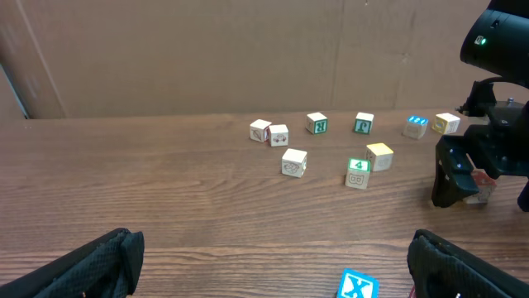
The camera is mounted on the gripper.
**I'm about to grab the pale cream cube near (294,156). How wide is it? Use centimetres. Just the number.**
4

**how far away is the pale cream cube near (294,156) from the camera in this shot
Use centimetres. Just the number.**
40

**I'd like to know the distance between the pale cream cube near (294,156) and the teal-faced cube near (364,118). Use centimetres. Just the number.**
19

